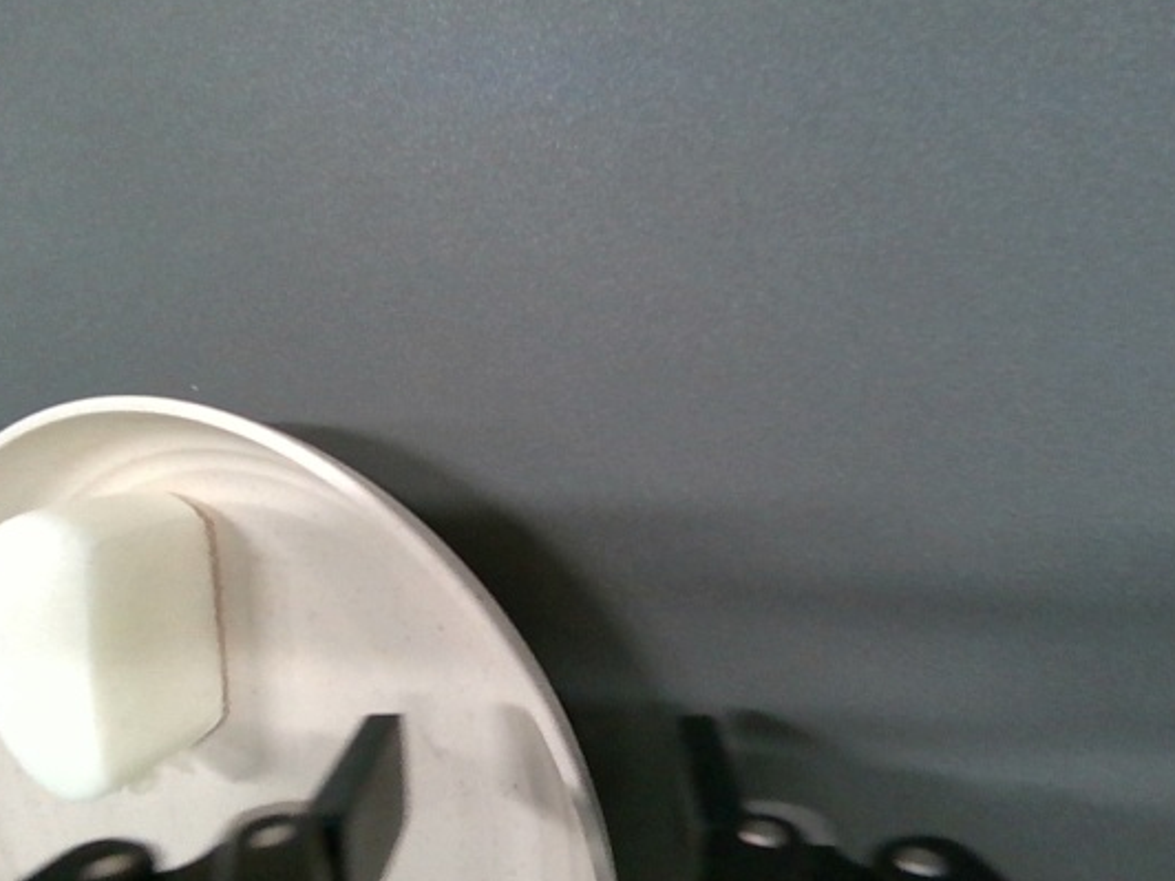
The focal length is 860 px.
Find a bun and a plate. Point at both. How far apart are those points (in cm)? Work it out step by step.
Bun: at (91, 639), depth ≈ 16.1 cm
Plate: at (462, 667), depth ≈ 17.1 cm
Gap across the image ≈ 7.0 cm
Depth gap = 17.1 - 16.1 = 1.0 cm
Distance = √(gap across the image² + depth gap²) = √(7.0² + 1.0²) = 7.1 cm
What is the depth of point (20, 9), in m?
0.190
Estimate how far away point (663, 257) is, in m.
0.151
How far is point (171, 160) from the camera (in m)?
0.183
